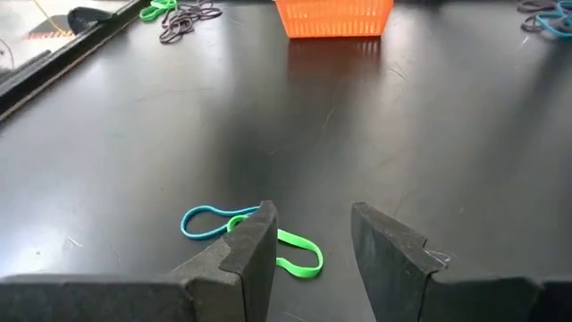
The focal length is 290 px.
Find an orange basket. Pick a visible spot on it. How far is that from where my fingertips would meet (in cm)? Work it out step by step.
Where the fingertips would meet: pixel (315, 214), depth ≈ 11.0 cm
Orange basket: pixel (315, 18), depth ≈ 35.7 cm
Forward = object depth - fingertip depth = 35.7 - 11.0 = 24.7 cm
Right of the fingertips ≈ 2.3 cm
Down from the fingertips ≈ -19.9 cm
Distance = √(forward² + right² + down²) = √(24.7² + 2.3² + (-19.9)²) = 31.8 cm
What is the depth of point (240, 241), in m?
0.073
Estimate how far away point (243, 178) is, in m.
0.242
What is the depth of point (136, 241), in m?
0.214
